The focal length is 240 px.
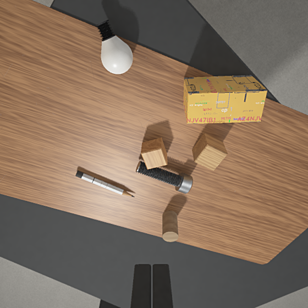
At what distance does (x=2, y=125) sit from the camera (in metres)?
0.36

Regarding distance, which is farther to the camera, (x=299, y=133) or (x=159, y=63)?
(x=299, y=133)

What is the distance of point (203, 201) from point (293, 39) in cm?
98.8

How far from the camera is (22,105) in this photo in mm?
341

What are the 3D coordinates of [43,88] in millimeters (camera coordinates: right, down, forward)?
(-150, -88, 327)

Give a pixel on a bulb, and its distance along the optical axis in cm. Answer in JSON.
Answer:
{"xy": [113, 50], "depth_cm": 26.6}

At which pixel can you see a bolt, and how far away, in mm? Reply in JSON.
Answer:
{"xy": [167, 177], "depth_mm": 379}

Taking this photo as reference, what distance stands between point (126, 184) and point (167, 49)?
0.23 meters

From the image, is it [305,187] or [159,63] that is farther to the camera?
[305,187]

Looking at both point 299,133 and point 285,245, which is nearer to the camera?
point 299,133

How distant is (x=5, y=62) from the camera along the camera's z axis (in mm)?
309

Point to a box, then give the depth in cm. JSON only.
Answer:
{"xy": [223, 99], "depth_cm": 26.8}

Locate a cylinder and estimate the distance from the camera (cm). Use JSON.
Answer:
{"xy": [170, 226], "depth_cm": 41.9}

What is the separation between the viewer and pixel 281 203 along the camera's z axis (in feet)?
1.42

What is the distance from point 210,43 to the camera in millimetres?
293

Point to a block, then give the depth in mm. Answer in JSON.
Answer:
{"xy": [209, 152], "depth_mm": 336}

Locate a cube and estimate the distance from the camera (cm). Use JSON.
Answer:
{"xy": [154, 153], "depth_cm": 34.3}

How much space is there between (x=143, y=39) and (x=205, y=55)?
0.08 metres

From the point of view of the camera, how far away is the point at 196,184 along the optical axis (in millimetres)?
414

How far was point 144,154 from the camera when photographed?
345 mm

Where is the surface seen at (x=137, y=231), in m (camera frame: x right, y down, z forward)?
(-0.033, 0.158, 0.490)

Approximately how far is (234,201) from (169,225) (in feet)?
0.41

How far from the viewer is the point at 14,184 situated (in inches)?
16.71
